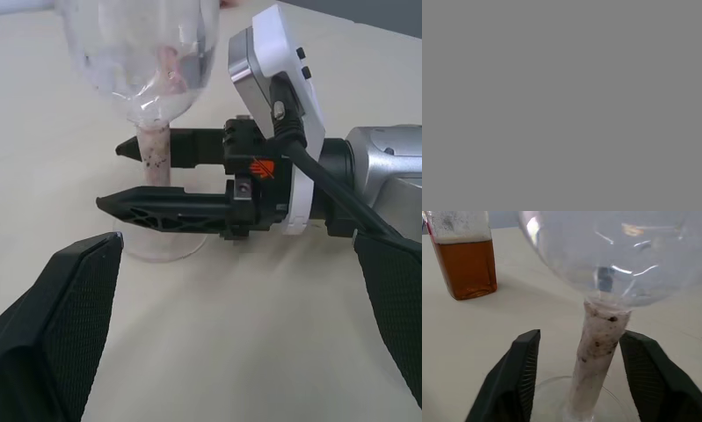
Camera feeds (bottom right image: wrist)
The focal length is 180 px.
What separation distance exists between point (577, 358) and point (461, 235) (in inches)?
7.76

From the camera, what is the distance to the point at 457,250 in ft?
0.654

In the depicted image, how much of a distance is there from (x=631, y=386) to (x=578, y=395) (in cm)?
2.6

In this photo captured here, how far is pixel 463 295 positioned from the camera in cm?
21.8

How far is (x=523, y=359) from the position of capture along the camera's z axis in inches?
2.62

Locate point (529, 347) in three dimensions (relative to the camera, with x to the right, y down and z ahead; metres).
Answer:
(-0.013, 0.012, 0.072)

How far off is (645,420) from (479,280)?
22.3cm

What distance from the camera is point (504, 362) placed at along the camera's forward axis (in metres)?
0.067

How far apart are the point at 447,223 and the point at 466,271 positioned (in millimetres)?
50

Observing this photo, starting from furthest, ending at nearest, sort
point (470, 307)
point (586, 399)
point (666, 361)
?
point (470, 307), point (586, 399), point (666, 361)

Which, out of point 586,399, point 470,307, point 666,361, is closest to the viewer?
point 666,361

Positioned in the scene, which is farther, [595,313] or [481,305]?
[481,305]

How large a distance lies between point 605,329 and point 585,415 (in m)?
0.052

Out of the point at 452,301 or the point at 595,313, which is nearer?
the point at 595,313

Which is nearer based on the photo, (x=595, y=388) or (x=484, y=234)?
(x=595, y=388)

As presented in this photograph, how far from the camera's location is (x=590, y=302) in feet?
0.239

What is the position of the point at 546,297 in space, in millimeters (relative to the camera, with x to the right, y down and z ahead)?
(-20, -24, 231)

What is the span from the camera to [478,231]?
0.208 m

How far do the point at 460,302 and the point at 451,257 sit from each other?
0.051 m

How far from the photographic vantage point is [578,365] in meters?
0.084

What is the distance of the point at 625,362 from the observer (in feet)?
0.286

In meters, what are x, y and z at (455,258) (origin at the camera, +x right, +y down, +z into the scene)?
(-0.119, -0.065, 0.201)

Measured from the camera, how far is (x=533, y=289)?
24.8 cm
